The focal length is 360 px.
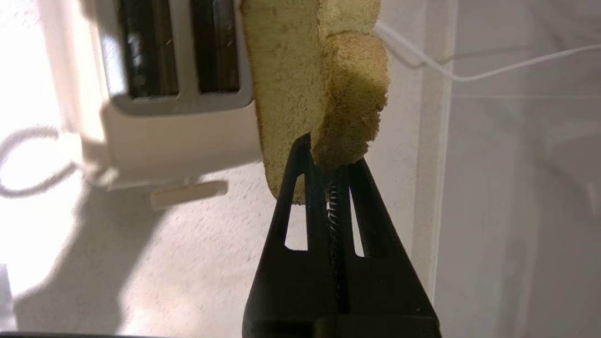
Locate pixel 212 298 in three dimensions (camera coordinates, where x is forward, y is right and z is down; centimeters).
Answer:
(43.4, -10.9, 15.9)

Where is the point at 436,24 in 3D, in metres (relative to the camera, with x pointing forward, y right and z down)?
(0.567, 0.214, -0.229)

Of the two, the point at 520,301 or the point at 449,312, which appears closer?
the point at 520,301

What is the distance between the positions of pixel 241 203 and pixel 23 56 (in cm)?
25.7

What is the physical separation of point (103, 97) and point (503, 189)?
54.0 centimetres

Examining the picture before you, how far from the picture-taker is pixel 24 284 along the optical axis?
0.317 metres

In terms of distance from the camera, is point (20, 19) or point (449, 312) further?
point (449, 312)

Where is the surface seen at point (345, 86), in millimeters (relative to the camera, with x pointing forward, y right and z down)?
(81, 10, -19)

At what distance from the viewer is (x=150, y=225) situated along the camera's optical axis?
377mm

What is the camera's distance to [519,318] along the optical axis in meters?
0.545

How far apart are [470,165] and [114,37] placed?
1.767 feet

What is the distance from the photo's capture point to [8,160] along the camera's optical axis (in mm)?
294

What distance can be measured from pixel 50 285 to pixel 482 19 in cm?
63.3

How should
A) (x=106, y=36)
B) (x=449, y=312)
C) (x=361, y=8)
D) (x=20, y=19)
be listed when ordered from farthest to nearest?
(x=449, y=312) → (x=20, y=19) → (x=106, y=36) → (x=361, y=8)

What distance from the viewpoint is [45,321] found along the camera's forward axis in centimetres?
33.4

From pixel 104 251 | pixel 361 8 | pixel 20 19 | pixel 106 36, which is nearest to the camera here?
pixel 361 8

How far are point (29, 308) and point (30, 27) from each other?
0.254 metres

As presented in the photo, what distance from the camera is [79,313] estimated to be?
0.350m

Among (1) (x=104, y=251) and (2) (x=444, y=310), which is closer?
(1) (x=104, y=251)

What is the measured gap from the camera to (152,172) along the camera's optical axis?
8.48 inches

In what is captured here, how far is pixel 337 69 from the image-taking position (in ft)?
0.262

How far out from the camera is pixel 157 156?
8.33 inches

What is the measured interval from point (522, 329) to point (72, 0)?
66.5 cm
